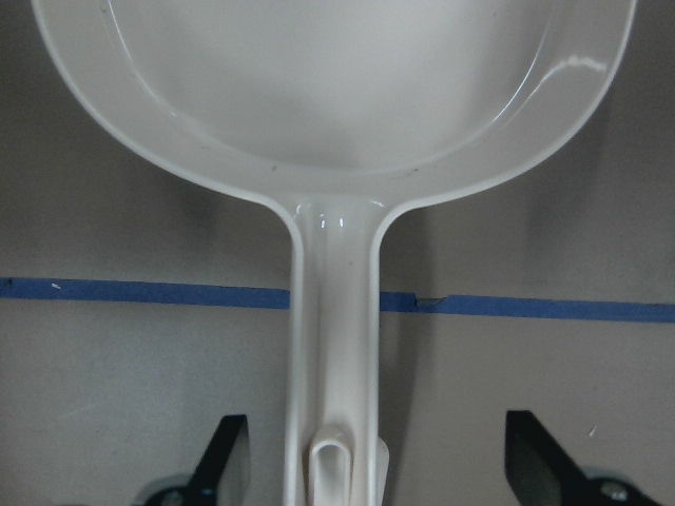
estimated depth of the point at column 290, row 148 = 225 millimetres.
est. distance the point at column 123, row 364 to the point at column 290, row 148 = 132 millimetres.
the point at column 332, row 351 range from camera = 164 millimetres.
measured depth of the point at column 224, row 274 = 235 millimetres.
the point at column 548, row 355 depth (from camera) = 251 millimetres.
